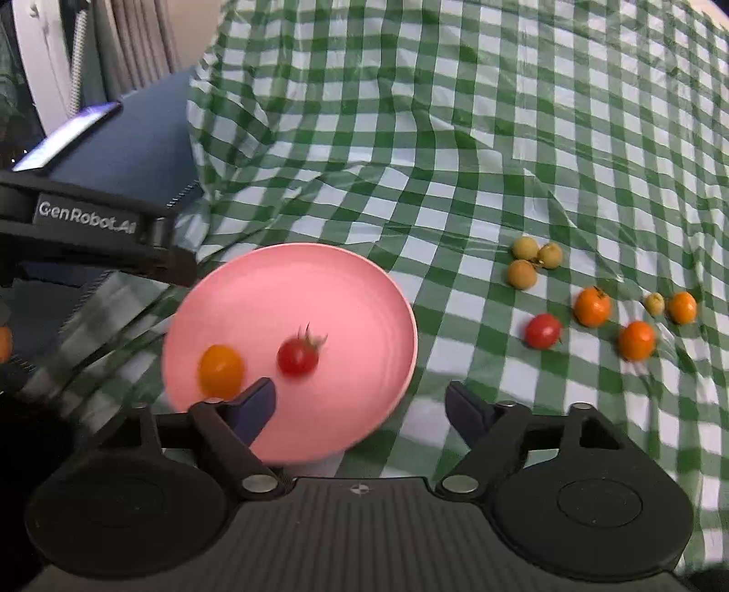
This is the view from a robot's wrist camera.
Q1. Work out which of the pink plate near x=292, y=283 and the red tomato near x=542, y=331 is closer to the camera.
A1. red tomato

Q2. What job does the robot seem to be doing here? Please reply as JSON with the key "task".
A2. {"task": "putting small round fruits into the pink dish"}

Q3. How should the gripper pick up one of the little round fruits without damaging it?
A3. Gently, with a light squeeze

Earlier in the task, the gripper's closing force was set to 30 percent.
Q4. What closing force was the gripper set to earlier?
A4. The gripper's closing force was set to 30 percent.

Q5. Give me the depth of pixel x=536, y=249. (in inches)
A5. 12.6

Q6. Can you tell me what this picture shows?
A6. A black gripper is over a checked cloth with a pink dish and several small round fruits in red, orange and tan.

